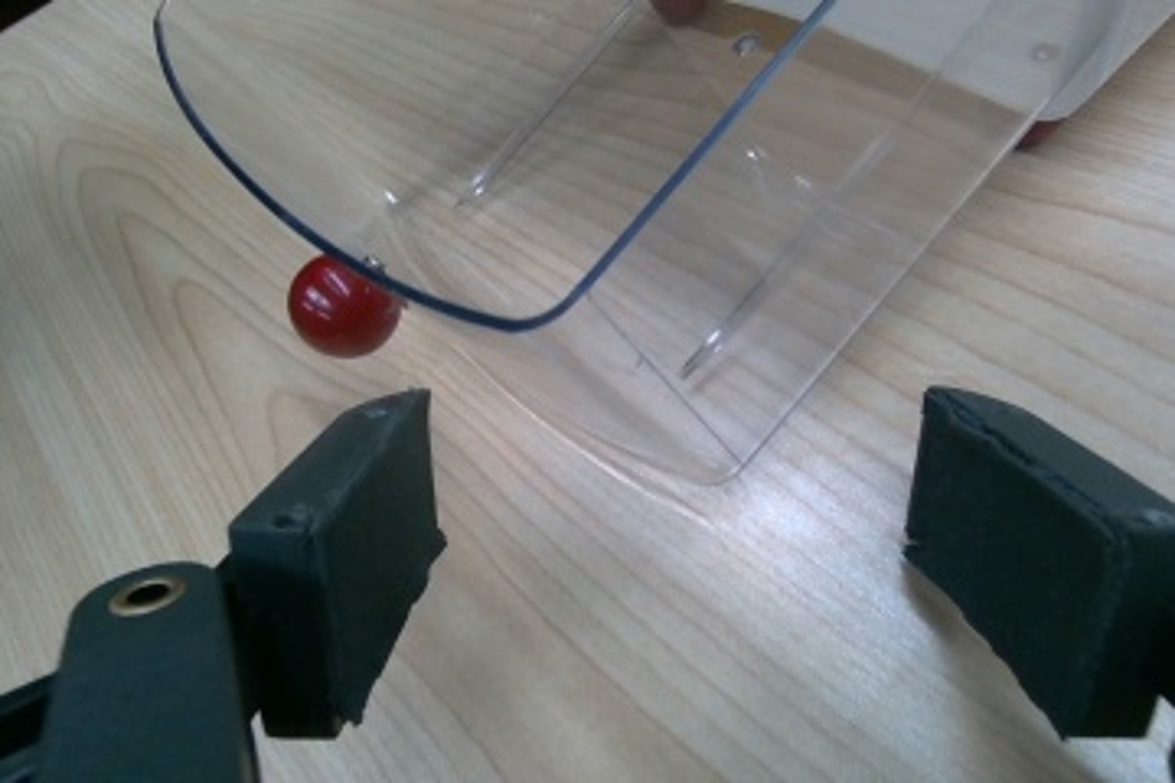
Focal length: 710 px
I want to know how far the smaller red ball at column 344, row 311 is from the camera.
About 4.3 in from the camera.
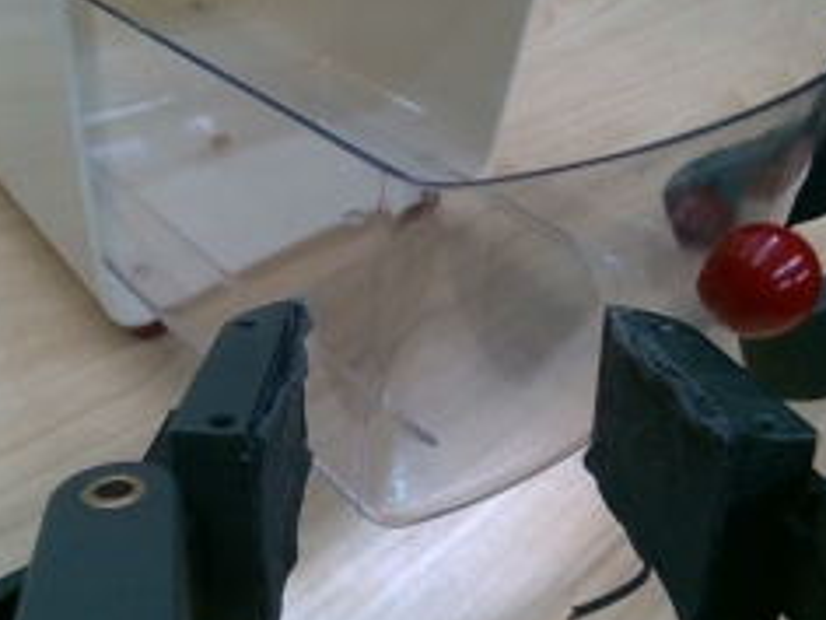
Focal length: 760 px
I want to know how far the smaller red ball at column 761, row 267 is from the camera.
About 4.0 in from the camera.
